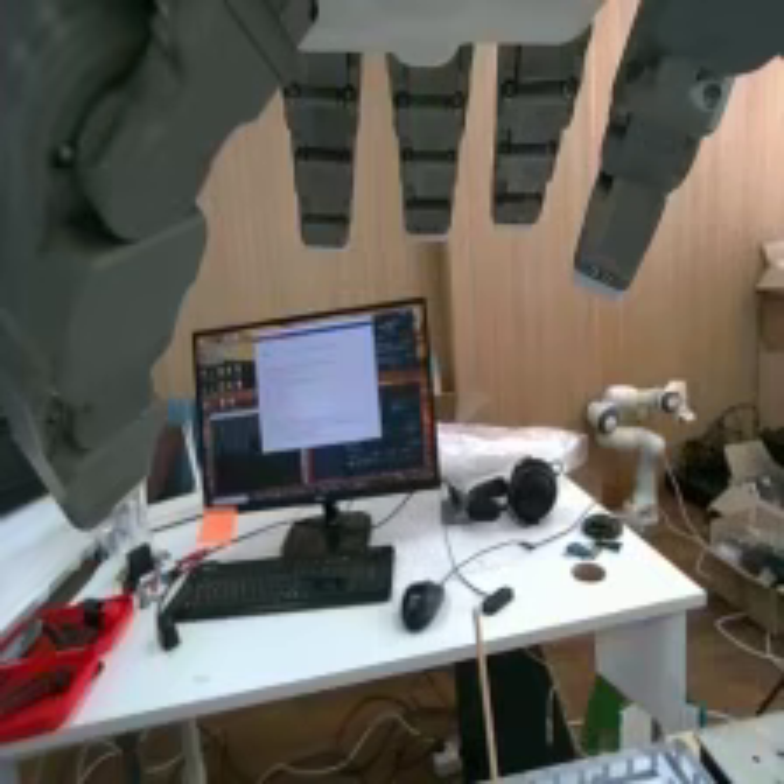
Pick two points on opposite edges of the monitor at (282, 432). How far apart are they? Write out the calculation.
True size ≈ 52.6 cm
Opposite edges: (199, 439), (433, 420)
Size in the image = sqrt((433 - 199)^2 + (439 - 420)^2) = 235 px
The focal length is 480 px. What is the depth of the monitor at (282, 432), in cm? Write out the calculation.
Distance from the camera = focal length * true size / size in the image = 480 * 52.6 / 235 = 107.4 cm
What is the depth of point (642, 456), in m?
2.465
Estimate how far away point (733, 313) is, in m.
2.754
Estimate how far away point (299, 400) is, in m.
1.066
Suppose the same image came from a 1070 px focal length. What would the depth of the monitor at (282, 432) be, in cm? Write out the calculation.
Distance from the camera = focal length * true size / size in the image = 1070 * 52.6 / 235 = 239.5 cm
